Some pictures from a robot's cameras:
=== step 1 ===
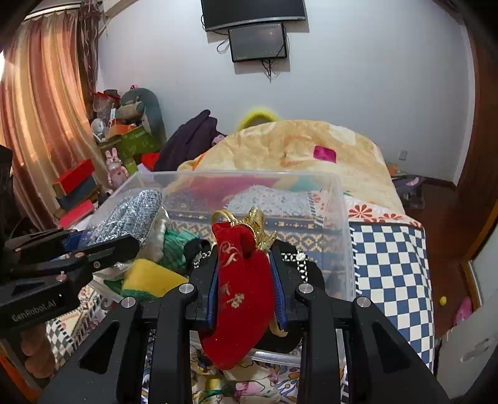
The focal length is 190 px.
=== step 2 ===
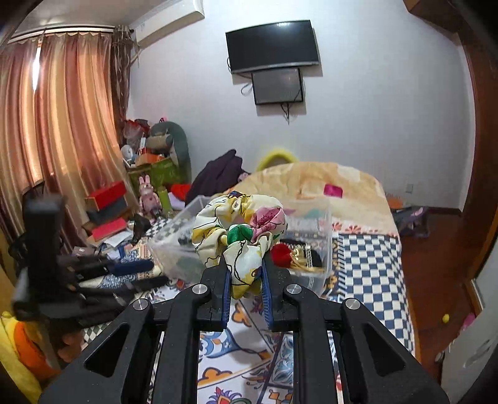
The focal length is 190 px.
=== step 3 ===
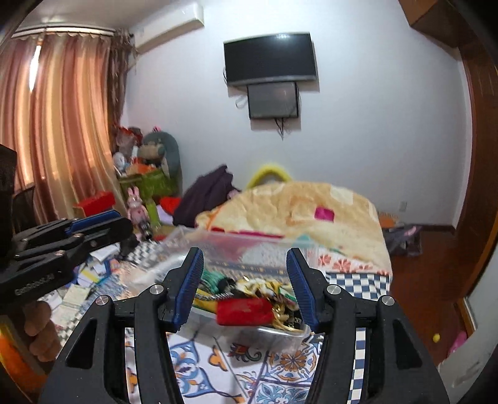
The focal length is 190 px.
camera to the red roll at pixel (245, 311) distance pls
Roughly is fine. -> approximately 172 millimetres
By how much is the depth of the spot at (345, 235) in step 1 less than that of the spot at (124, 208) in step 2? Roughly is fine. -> 1009 millimetres
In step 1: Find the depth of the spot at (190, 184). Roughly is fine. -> approximately 227 millimetres
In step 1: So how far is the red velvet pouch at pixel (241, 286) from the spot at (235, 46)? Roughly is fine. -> approximately 1495 millimetres
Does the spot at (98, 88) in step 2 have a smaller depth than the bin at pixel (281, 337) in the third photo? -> no
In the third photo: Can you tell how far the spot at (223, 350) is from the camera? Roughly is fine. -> approximately 201 millimetres
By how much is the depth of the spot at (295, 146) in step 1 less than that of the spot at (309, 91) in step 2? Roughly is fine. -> 630 millimetres
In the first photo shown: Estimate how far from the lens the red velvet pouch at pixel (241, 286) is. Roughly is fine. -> approximately 81 millimetres
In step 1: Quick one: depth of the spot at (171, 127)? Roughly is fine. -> approximately 1614 millimetres
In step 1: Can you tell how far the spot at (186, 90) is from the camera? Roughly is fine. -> approximately 1367 millimetres
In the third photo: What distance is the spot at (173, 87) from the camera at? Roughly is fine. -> approximately 1552 millimetres
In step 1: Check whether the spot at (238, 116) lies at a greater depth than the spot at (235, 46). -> yes
